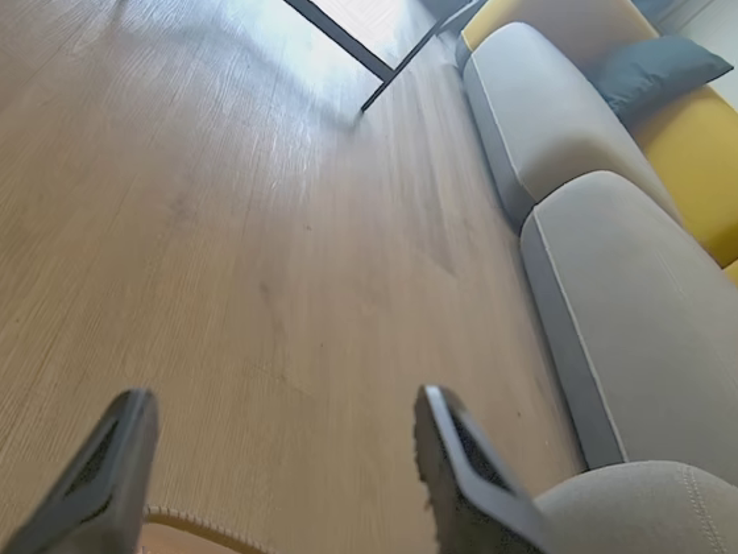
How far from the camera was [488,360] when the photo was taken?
1330 mm

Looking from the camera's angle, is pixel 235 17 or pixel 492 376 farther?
pixel 235 17

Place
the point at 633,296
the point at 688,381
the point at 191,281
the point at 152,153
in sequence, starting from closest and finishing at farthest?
the point at 191,281, the point at 152,153, the point at 688,381, the point at 633,296

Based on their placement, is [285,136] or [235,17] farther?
[235,17]

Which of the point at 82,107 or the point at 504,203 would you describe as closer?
the point at 82,107

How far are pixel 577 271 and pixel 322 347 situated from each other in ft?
2.75

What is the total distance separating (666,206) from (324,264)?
1.28 m

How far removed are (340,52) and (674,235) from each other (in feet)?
3.40

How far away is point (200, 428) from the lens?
2.336 ft

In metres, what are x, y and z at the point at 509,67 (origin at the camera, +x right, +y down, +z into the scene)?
(0.499, -0.755, 2.458)

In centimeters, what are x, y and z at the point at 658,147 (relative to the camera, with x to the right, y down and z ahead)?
(103.5, -46.5, 246.9)

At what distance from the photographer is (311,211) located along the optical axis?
1221 millimetres

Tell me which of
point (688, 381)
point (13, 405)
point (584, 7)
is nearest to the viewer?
point (13, 405)

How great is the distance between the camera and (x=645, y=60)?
105.50 inches

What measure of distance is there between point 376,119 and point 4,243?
1.22 metres

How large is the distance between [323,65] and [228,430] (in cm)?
127.3

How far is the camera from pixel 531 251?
1780 millimetres

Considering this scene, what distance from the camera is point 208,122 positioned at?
3.817 feet

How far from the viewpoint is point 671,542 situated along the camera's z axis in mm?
640

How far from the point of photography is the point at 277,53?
160.2 centimetres

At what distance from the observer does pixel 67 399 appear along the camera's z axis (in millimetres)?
621

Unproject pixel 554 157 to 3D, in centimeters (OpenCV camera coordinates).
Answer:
(52.4, -34.0, 194.2)

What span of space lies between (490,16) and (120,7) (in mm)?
2013
